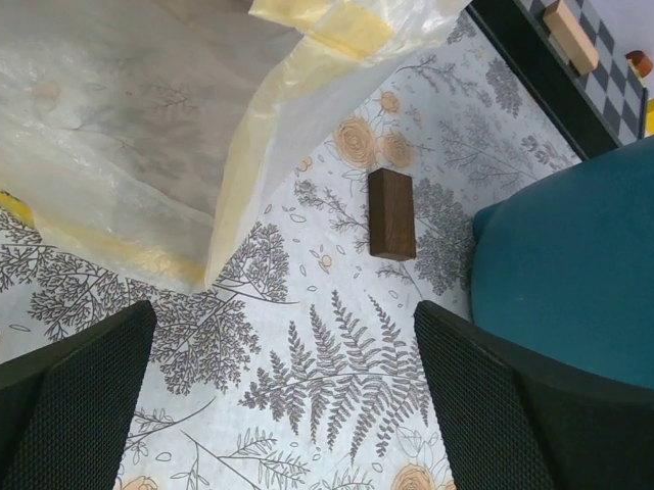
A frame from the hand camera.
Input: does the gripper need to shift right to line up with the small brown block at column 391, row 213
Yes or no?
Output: Yes.
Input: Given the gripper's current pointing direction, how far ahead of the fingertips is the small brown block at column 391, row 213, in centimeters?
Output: Approximately 12.7 cm.
